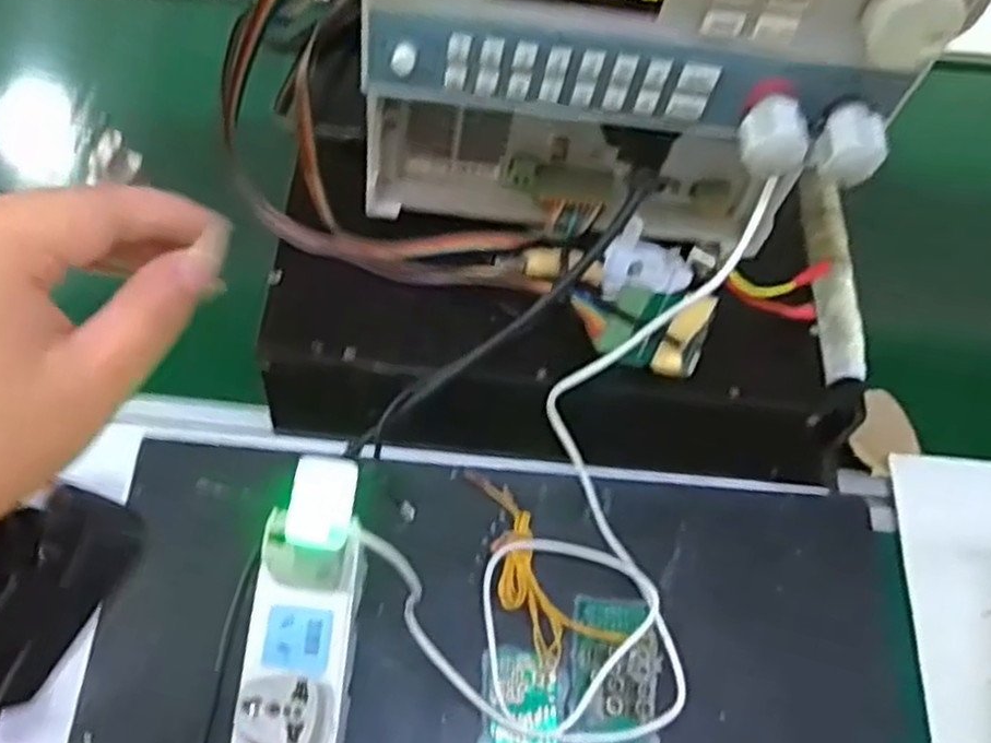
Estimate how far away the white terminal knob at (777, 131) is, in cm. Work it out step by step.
Endpoints: (773, 92), (773, 178)
True size ≈ 3.2 cm
Size in the image = 178 - 92 = 86 px
Focal length ≈ 810 px
Distance from the camera = focal length · true size / size in the image = 810 · 3.2 / 86 = 30.1 cm
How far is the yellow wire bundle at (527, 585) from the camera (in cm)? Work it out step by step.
Endpoints: (465, 473), (604, 651)
True size ≈ 12.9 cm
Size in the image = √((604 - 465)² + (651 - 473)²) = 226 px
Distance from the camera = focal length · true size / size in the image = 810 · 12.9 / 226 = 46.2 cm
